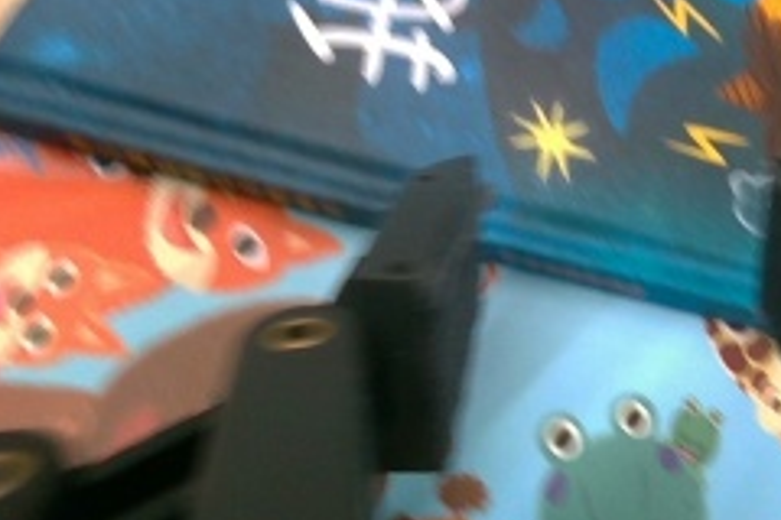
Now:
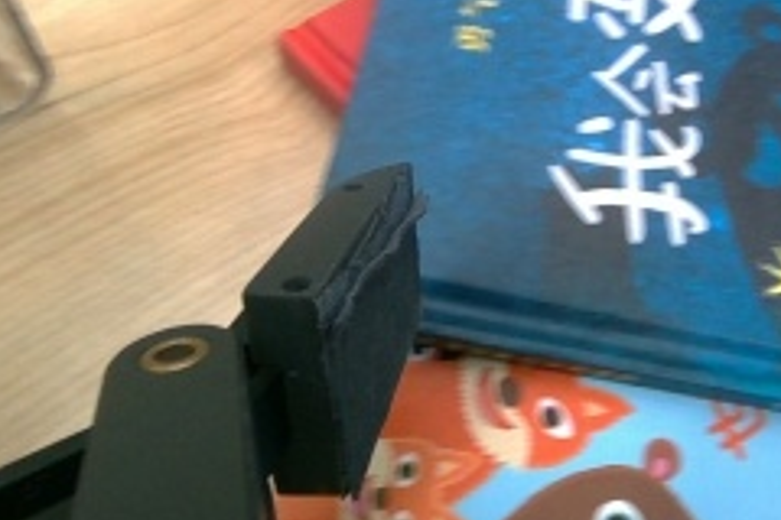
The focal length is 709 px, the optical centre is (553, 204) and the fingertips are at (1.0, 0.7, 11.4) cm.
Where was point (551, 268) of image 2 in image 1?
[265, 95]
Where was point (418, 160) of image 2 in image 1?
out of view
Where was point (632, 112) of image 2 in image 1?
out of view
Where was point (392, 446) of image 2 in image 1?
[46, 249]
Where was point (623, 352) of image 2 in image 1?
[331, 183]
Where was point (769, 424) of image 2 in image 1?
[499, 278]
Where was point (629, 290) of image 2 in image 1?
[352, 126]
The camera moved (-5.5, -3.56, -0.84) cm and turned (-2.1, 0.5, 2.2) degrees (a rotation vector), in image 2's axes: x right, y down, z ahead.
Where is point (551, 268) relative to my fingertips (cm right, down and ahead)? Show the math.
In image 1: (265, 95)
Lens distortion: small
Corrected for the turn = (265, 95) rotated by (2.1, -0.5, -2.2) degrees = (251, 79)
Parallax in x = 251 - 551 = -300 px
Pixels from centre = 251 - 553 = -302 px
Depth = (focal length · move right - pixels from centre · move ahead) / parallax = (709 · (-5.5) - (-302) · (-0.84)) / (-300) = (-3899.5 - 253.68) / (-300) = -4153.18 / (-300) = 13.8 cm
Right of the camera = (x - centre x) · depth / focal length = (551 - 553) · 13.8 / 709 = 0.0 cm
Down from the camera = (y - centre y) · depth / focal length = (268 - 204) · 13.8 / 709 = 1.2 cm
From the fingertips = (right, down, depth) - fingertips = (0.0, 1.2, 13.8) - (1.0, 0.7, 11.4) = (-1.0, 0.5, 2.4) cm
Would closing now pinch that exact spot? no
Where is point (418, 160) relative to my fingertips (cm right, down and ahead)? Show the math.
In image 1: out of view, so can't triangulate
Depth ≈ 14.0 cm
Right of the camera = (x - centre x) · depth / focal length = (418 - 553) · 14.0 / 709 = -2.7 cm
Down from the camera = (y - centre y) · depth / focal length = (160 - 204) · 14.0 / 709 = -0.9 cm
From the fingertips = (right, down, depth) - fingertips = (-2.7, -0.9, 14.0) - (1.0, 0.7, 11.4) = (-3.7, -1.6, 2.6) cm
Would closing now pinch that exact spot? no
